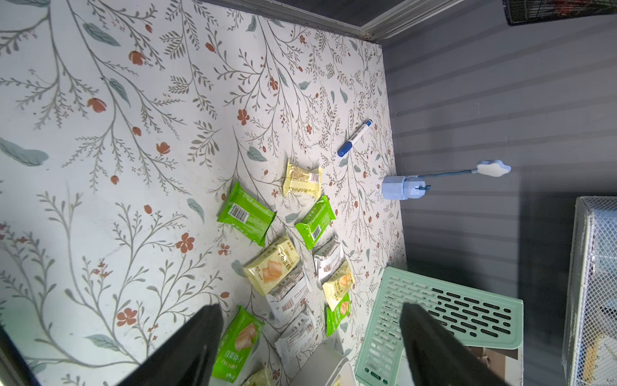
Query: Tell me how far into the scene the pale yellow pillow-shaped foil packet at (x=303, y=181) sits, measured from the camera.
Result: 13.6 inches
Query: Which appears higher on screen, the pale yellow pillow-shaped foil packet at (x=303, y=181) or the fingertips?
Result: the pale yellow pillow-shaped foil packet at (x=303, y=181)
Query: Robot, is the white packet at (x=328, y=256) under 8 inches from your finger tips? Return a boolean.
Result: false
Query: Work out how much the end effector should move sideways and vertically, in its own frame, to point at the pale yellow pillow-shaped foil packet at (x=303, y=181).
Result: left: 0.3 inches, down: 2.1 inches
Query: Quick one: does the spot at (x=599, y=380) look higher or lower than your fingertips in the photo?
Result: lower
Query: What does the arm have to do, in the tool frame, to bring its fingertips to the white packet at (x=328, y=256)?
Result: right: 1.5 inches, down: 7.2 inches, forward: 9.3 inches
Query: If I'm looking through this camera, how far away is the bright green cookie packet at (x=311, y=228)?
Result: 14.5 inches
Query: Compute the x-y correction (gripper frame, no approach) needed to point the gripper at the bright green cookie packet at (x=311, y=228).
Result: right: 0.3 inches, down: 5.1 inches
